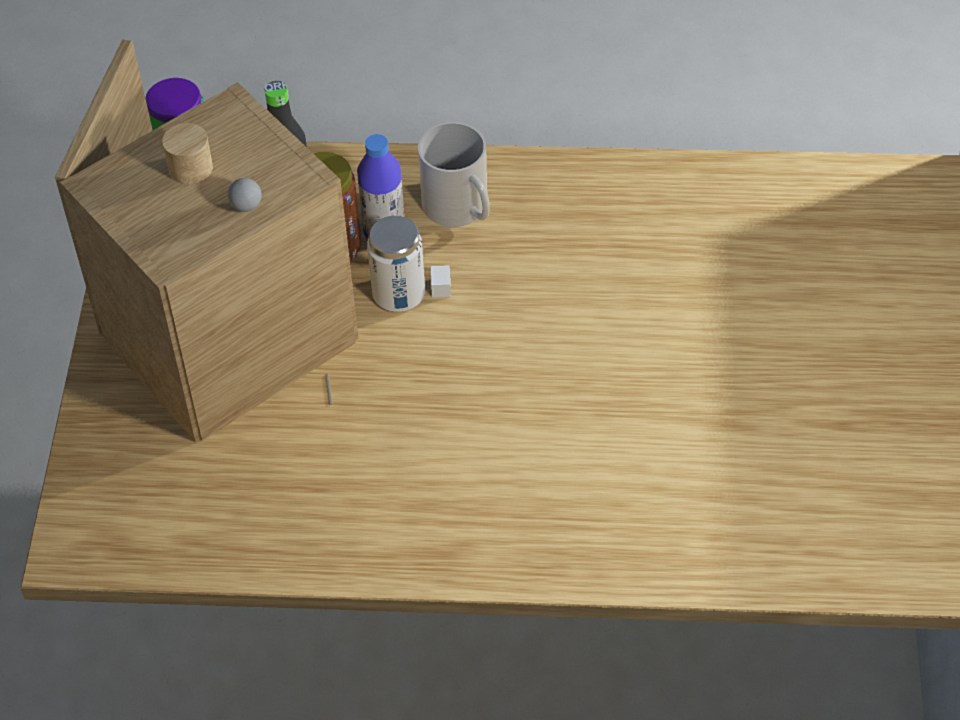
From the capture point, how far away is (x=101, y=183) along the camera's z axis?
2364mm

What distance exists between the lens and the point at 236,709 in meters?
2.98

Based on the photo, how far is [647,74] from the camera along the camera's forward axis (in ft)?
12.39

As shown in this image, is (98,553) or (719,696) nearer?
(98,553)

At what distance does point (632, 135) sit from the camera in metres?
3.68

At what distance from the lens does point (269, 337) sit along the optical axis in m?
2.46

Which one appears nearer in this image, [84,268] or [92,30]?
[84,268]

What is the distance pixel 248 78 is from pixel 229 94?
1.37m

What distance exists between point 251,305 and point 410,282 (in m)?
0.27

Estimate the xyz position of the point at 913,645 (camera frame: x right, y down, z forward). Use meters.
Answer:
(0.661, 0.436, 3.024)

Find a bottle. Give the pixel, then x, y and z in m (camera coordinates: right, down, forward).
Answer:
(379, 183), at (-0.132, -0.232, 2.605)

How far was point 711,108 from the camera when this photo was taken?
371.8 cm

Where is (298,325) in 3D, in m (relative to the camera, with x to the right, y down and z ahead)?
(-0.228, -0.043, 2.489)

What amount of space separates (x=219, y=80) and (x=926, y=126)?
4.381 feet

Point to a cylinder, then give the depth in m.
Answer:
(187, 153), 2.322 m

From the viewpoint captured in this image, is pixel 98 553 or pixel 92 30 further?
pixel 92 30

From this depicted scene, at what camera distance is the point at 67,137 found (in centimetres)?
370.9

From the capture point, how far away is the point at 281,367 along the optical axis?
2.52m

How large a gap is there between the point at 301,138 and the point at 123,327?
355mm
